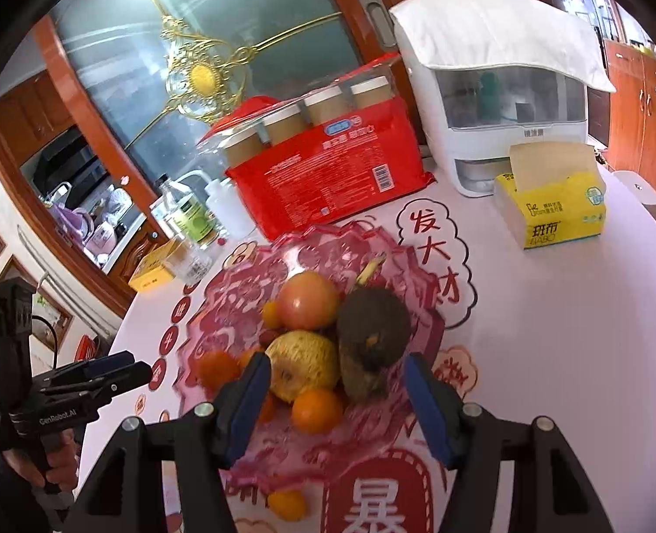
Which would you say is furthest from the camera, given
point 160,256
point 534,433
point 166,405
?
point 160,256

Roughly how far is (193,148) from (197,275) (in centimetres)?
30.5

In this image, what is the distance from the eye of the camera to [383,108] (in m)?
0.315

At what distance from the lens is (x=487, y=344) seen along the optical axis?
20.8cm

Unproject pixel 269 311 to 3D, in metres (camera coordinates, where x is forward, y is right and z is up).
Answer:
(0.292, -0.066, -0.049)

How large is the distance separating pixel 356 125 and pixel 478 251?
22.8 cm

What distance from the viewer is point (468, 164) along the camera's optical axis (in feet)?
0.980

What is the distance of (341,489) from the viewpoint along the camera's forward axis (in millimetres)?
169

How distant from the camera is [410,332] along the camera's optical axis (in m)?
0.169

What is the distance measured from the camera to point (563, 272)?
0.210 metres

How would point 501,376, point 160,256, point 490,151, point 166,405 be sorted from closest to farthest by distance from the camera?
point 501,376, point 490,151, point 166,405, point 160,256

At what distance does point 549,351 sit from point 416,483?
0.167 metres

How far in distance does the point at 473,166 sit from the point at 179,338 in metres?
0.525

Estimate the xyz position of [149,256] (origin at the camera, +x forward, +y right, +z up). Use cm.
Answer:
(61.7, -49.0, 3.6)

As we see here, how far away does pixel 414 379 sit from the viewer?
0.096 m

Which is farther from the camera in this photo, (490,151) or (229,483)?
(490,151)

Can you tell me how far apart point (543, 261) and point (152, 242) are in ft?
5.930

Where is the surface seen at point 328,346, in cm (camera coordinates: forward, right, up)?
(22.6, 0.0, -7.0)

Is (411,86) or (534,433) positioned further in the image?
(411,86)

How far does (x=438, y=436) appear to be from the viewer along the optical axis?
2.54 inches

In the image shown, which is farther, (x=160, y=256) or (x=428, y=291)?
(x=160, y=256)

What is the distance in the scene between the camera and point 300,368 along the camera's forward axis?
8.19 inches

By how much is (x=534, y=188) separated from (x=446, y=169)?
14.0 centimetres
